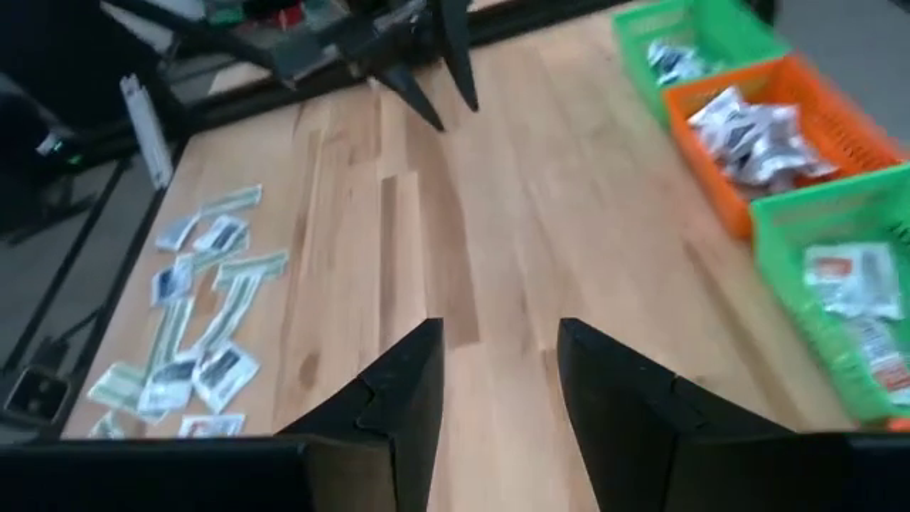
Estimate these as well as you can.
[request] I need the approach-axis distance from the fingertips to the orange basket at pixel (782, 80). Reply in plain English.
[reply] Along the gripper's pointing direction, the orange basket lies ahead of the fingertips by 338 mm.
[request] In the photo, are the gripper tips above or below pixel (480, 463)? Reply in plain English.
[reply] The gripper tips appear above pixel (480, 463) in the photo.
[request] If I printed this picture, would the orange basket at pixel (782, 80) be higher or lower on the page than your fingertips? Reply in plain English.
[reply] In the picture, the orange basket at pixel (782, 80) appears higher than the fingertips.
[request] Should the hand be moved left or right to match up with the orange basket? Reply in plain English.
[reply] Relative to the gripper, the orange basket is on the right.
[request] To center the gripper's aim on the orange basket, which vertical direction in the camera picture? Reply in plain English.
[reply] For the fingers to point right at the orange basket, the wrist-cam view says move up.
